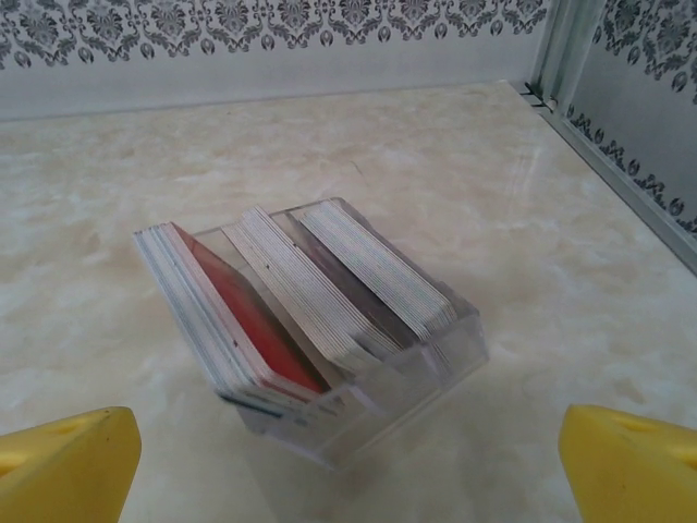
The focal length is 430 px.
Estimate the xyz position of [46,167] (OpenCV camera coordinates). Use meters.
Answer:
(-0.251, -0.082, 0.352)

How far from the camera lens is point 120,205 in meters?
0.312

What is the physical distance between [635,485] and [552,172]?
0.301 m

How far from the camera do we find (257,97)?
0.464 meters

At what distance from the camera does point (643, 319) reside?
228mm

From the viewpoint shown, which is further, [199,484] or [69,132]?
[69,132]

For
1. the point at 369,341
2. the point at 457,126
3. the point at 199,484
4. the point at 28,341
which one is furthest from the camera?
the point at 457,126

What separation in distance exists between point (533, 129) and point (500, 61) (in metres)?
0.139

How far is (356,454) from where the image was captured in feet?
0.592

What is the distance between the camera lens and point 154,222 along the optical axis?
0.973 feet

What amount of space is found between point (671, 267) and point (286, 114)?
1.077ft

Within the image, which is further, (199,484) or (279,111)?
(279,111)

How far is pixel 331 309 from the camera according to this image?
15.2cm

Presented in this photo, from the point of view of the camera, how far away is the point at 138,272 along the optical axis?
0.262 meters

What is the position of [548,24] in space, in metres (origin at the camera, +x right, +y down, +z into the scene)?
(0.213, -0.257, 0.452)

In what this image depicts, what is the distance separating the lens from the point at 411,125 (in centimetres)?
38.7

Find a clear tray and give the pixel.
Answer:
(436, 360)

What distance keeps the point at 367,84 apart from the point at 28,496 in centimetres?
47.3
